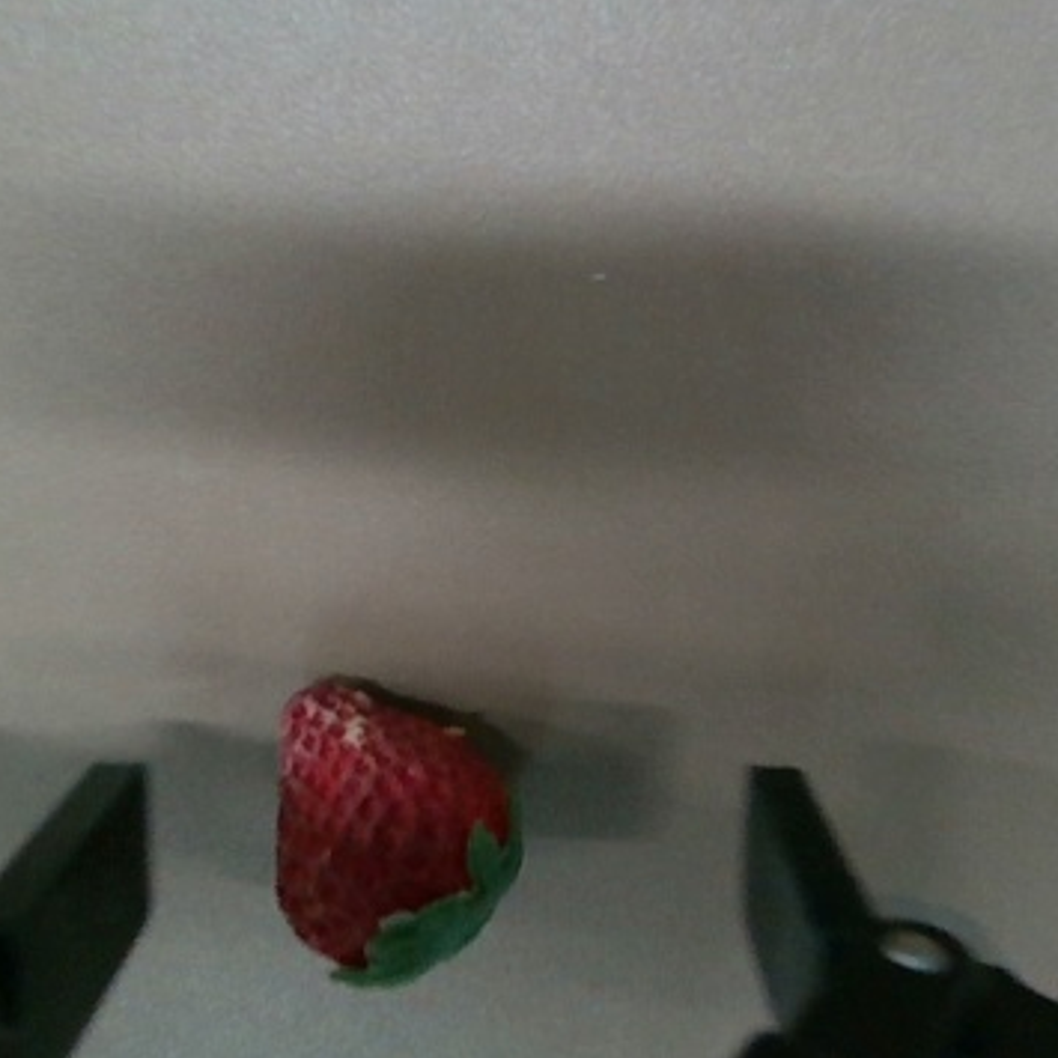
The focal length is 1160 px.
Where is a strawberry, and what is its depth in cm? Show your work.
Location: (400, 847)
Opposite edges: (399, 701), (399, 982)
Apparent span = 982 - 701 = 281 px
True span: about 3.3 cm
Distance from the camera = focal length * true span / apparent span = 1160 * 3.3 / 281 = 13.6 cm
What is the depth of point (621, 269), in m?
0.143
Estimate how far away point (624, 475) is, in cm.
14.9
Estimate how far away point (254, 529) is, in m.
0.152
